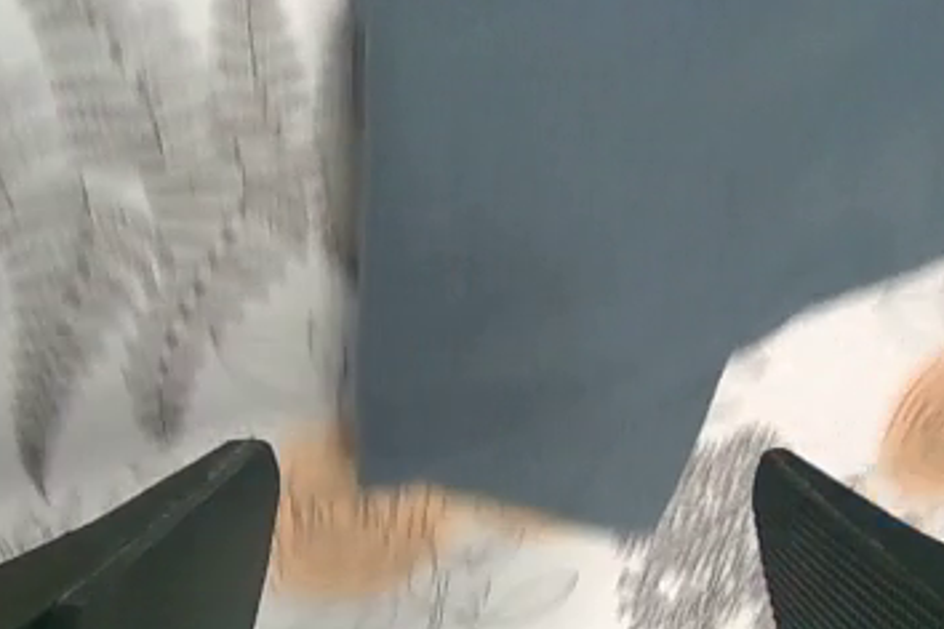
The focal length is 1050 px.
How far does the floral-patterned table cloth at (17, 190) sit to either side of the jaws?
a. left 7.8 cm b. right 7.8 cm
a
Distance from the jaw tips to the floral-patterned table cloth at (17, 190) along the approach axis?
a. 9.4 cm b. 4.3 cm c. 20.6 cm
b
